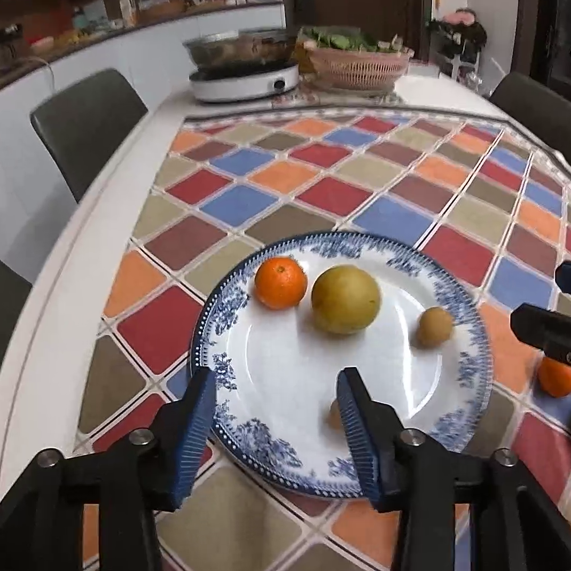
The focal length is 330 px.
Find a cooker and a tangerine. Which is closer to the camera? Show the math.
Cooker: at (241, 87), depth: about 56.1 cm
Tangerine: at (280, 282), depth: about 23.5 cm
Depths: 23.5 < 56.1
Closer to the camera: tangerine
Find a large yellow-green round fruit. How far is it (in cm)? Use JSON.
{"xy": [345, 299], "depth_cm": 20.9}
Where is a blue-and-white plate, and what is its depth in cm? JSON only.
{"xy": [472, 336], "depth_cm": 21.3}
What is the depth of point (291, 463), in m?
0.173
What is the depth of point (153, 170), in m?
0.438
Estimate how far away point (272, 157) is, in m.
0.423
